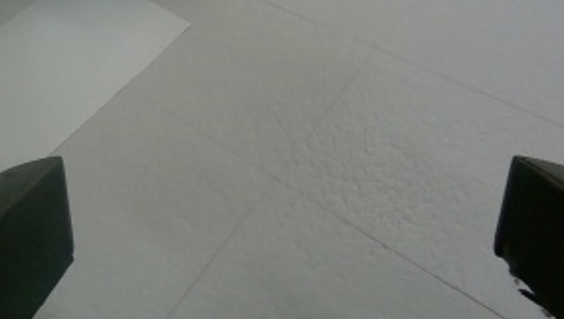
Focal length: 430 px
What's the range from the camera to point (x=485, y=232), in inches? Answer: 7.1 inches.
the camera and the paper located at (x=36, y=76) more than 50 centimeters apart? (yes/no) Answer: No.
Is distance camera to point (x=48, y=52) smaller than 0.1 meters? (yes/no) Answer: No.
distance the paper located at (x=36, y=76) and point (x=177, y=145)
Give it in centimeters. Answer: 10.1 centimeters.
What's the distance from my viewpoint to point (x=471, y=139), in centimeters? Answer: 20.1 centimeters.
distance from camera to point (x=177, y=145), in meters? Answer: 0.205 meters.
